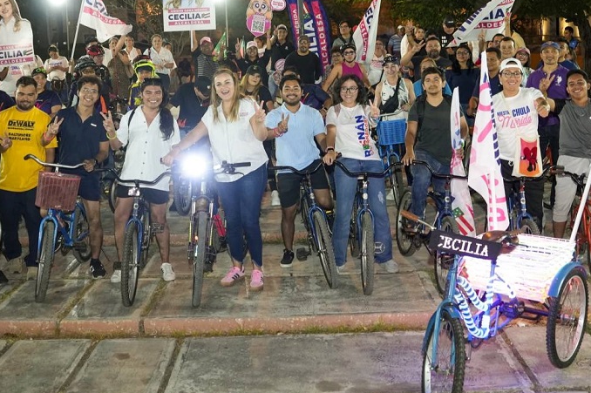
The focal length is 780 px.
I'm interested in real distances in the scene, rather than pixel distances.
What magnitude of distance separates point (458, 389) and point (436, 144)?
390 cm

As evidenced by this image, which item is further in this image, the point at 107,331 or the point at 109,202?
the point at 109,202

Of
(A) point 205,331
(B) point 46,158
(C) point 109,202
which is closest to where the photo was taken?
(A) point 205,331

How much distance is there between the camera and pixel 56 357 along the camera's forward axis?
6204 mm

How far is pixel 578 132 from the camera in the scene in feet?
25.7

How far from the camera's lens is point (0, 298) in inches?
293

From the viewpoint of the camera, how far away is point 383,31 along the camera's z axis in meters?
44.0

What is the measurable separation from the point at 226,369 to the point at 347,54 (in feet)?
23.9

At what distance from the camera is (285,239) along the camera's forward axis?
328 inches

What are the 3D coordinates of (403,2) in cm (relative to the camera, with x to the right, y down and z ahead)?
(299, -540, 2166)

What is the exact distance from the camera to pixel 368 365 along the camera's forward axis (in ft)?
19.4

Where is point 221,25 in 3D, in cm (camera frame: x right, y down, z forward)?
(-445, -1031, 4679)

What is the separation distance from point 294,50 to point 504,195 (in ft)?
32.9

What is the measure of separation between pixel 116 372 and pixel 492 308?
2801mm

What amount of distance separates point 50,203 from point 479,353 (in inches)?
157

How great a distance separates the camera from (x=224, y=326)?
22.1ft

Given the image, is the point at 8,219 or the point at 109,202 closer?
the point at 8,219

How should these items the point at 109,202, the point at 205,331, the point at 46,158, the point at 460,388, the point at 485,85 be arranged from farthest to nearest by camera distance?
the point at 109,202
the point at 46,158
the point at 205,331
the point at 485,85
the point at 460,388

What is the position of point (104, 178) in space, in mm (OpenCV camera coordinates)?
(-1954, -187, 7919)

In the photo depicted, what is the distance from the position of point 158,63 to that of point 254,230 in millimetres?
9857

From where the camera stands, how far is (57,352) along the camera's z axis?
20.7 feet

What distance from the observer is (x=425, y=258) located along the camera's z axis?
8506 mm
